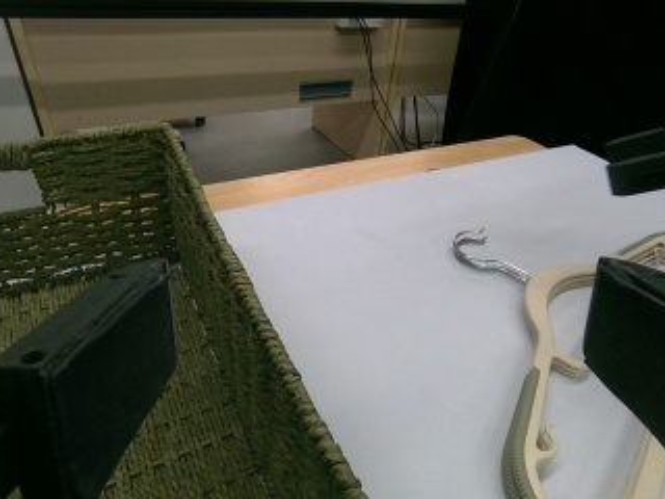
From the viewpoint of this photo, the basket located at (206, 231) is 23.4 cm away.
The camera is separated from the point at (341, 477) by 13.0 cm.
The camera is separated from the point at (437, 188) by 54.6 cm.
